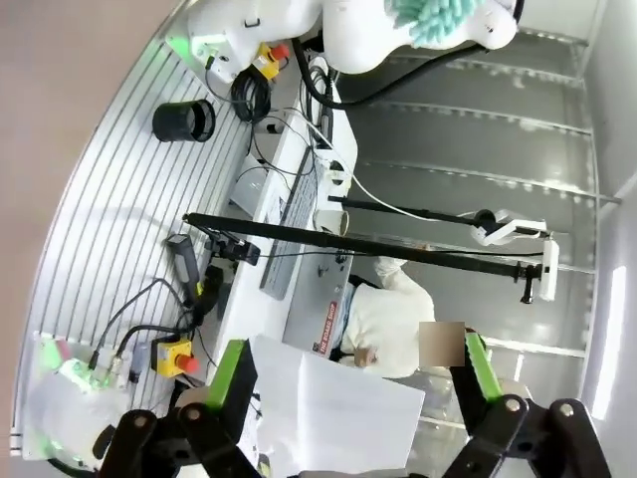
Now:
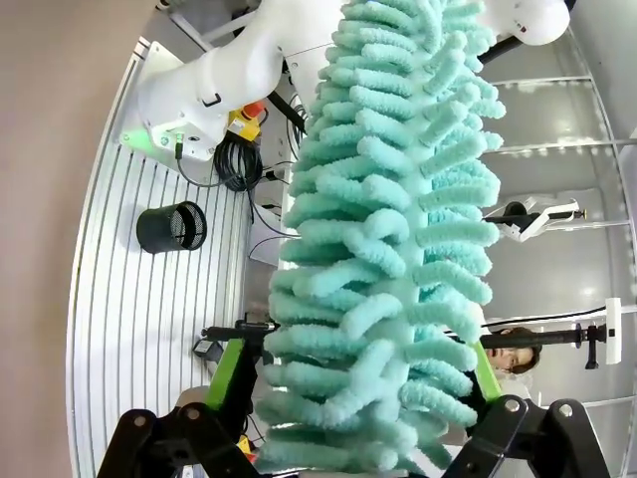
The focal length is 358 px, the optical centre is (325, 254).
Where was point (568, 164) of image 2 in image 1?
[549, 205]
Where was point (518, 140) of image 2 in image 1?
[506, 171]
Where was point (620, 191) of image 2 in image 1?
[592, 243]
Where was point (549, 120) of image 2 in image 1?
[541, 161]
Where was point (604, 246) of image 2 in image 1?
[565, 288]
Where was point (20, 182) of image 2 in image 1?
[85, 34]
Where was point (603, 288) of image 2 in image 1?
[555, 327]
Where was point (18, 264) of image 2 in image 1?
[61, 92]
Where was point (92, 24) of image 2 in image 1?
out of view
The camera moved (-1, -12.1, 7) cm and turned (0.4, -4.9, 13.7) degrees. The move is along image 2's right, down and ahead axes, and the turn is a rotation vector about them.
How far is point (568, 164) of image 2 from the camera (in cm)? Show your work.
In image 1: (549, 205)
Lens distortion: too large to triangulate
Estimated depth ≈ 212.3 cm
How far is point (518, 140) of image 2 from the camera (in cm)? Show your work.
In image 1: (506, 171)
Lens distortion: too large to triangulate
Estimated depth ≈ 225.8 cm
